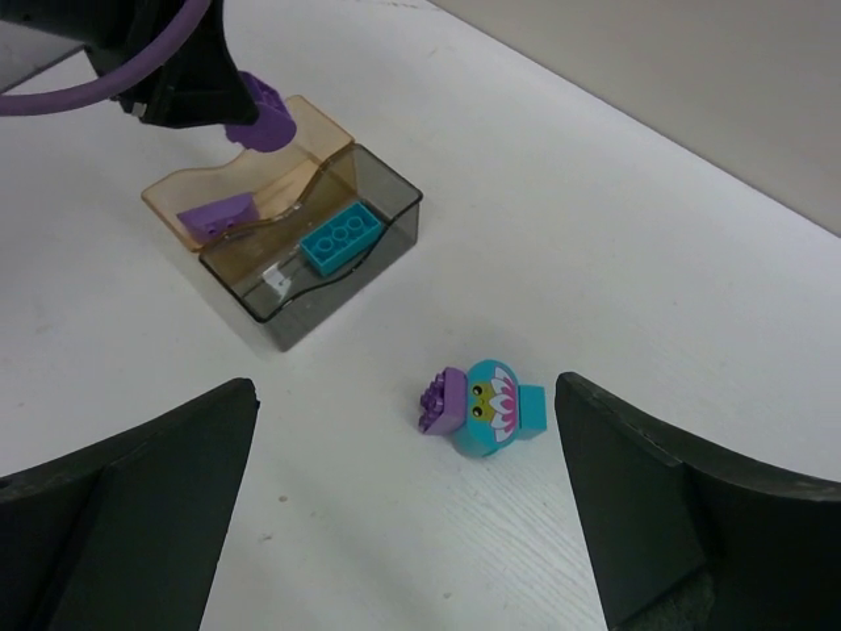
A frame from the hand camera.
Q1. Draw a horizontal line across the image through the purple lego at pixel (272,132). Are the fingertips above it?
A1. No.

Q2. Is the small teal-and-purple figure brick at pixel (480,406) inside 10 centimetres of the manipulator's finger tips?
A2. No.

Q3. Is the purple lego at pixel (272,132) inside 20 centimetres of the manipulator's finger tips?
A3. No.

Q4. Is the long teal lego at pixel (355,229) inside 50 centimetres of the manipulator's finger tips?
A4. Yes.

